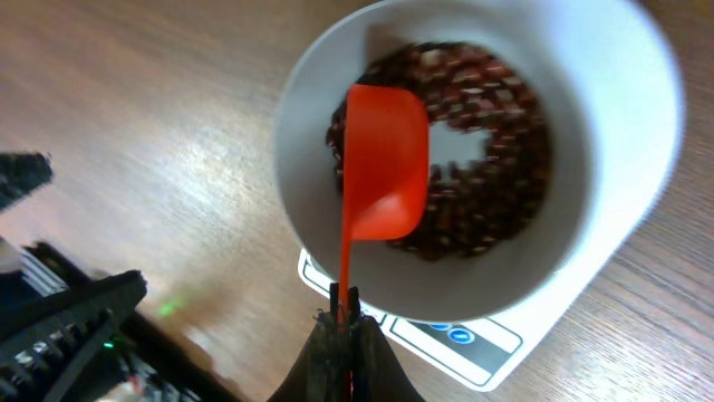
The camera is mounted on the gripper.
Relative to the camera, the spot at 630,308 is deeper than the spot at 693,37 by 1.6 in.
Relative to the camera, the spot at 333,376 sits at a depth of 2.5 in.
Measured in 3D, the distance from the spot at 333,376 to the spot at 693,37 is 7.6 in.
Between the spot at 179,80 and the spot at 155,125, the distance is 2.1 in.
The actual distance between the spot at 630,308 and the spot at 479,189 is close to 4.5 in.
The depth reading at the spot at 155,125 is 12.3 in.
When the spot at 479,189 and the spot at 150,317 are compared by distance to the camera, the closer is the spot at 479,189.
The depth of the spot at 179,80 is 11.2 in.
